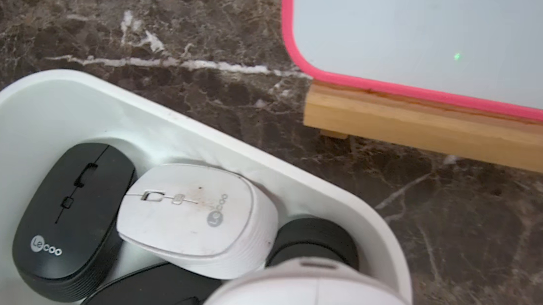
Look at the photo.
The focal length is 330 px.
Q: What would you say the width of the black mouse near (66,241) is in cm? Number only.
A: 6.1
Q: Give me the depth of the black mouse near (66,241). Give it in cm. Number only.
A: 19.9
